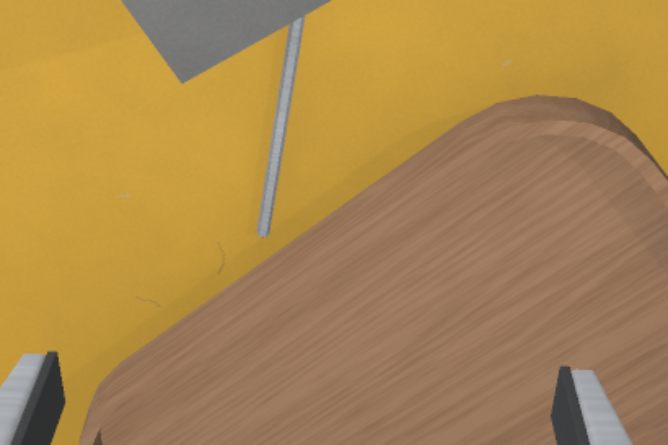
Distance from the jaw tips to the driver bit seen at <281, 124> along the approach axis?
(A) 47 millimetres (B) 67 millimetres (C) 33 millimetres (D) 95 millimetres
D
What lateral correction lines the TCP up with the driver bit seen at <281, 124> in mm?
11 millimetres left.
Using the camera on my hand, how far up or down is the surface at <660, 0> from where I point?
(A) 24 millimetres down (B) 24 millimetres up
B
